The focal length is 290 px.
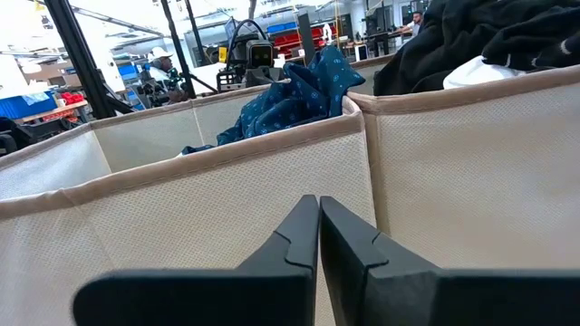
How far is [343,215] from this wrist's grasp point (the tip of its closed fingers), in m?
0.02

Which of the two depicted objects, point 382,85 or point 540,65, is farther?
point 382,85

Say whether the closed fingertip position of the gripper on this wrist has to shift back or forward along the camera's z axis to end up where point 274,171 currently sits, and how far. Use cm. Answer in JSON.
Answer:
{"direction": "forward", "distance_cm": 3.9}

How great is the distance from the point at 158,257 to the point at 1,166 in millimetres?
236

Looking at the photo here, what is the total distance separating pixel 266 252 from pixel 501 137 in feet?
0.50

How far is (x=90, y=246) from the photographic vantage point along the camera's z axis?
5.88 inches

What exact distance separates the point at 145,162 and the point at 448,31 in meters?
0.42

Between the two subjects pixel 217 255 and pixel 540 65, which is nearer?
pixel 217 255

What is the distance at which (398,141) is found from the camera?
0.16 m

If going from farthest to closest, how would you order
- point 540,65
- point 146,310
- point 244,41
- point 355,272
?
point 244,41, point 540,65, point 355,272, point 146,310

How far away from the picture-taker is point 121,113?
777 mm

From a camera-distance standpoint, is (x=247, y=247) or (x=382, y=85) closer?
(x=247, y=247)

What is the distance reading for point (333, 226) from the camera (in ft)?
0.27

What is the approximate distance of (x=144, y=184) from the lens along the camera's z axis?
140mm

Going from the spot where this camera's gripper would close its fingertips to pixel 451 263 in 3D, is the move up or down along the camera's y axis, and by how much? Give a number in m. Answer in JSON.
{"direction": "down", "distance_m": 0.046}

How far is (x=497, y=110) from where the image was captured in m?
0.15

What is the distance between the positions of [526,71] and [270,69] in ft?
1.39

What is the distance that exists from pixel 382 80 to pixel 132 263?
302 mm

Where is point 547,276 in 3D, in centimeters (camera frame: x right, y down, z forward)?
(3.0, 1.3, 3.4)

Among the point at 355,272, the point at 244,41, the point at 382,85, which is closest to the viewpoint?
the point at 355,272

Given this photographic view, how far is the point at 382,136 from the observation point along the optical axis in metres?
0.16

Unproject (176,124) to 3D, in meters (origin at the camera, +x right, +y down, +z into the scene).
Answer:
(-0.167, -0.058, 0.430)

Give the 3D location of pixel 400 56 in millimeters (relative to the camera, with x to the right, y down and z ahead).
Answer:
(123, -120, 326)

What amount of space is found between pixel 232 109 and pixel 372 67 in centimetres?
21.0

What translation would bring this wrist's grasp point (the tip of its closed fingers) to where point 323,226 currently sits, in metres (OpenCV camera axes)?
(0.000, 0.002, -0.014)

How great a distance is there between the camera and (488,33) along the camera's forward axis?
10.36 inches

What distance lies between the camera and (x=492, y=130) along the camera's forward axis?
0.15 m
